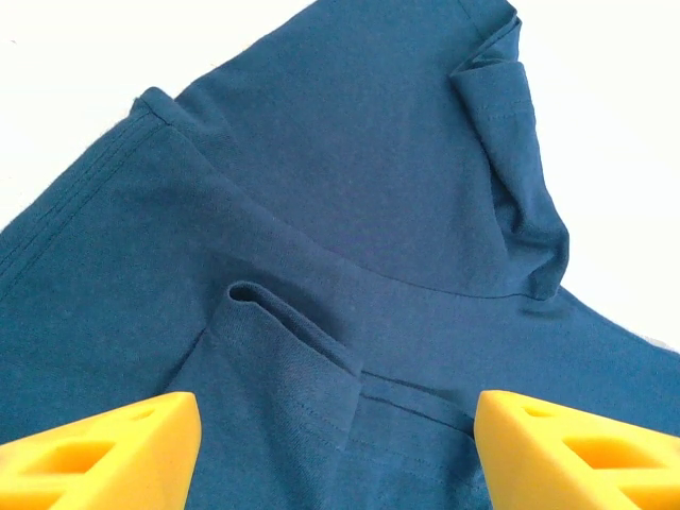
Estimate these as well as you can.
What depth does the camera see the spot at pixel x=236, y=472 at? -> 159 mm
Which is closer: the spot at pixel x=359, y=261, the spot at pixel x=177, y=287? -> The spot at pixel x=177, y=287
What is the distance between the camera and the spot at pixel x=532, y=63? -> 244 mm
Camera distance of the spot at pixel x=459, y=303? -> 209 mm
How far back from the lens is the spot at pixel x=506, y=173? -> 212 mm
